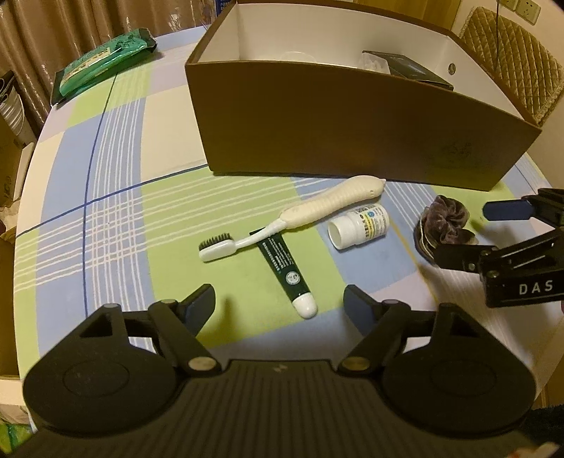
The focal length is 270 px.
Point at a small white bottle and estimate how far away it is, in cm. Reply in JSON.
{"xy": [361, 224], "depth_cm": 19.9}
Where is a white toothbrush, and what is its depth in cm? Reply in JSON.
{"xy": [359, 188], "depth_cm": 22.4}
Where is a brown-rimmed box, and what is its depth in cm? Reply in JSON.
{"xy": [269, 112], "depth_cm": 18.1}
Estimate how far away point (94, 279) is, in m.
0.199
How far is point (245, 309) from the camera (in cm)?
19.2
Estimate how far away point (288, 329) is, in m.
0.186
